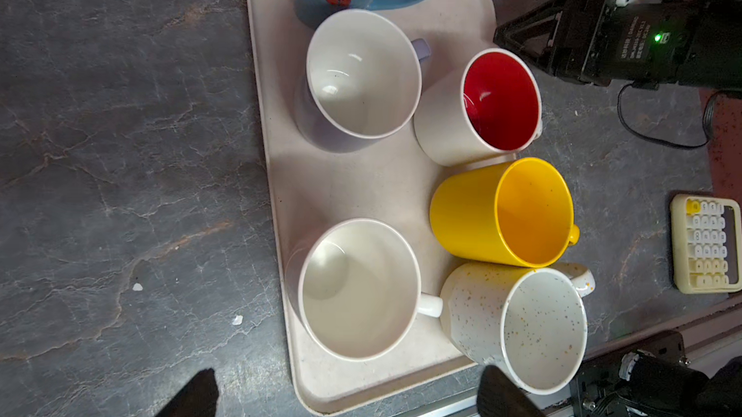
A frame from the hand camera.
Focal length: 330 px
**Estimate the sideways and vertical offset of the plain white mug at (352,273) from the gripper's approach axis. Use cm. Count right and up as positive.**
(0.5, -10.3)

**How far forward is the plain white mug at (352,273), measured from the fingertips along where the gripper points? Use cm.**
17.2

